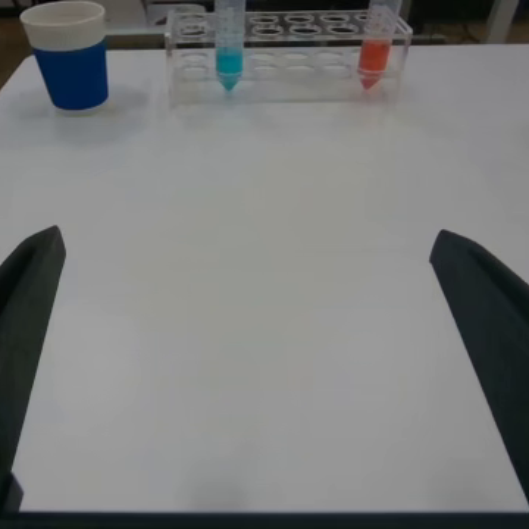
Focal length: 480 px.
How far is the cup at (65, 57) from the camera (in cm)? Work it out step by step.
Real size ≈ 6.4 cm
Edges: (35, 58), (104, 56)
Size in pixels = √((104 − 35)² + (58 − 56)²) = 69 px
Depth = focal length × real size / size in pixels = 480 × 6.4 / 69 = 44.5 cm
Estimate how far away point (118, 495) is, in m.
0.216
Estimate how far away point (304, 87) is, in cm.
51.5
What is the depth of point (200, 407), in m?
0.247
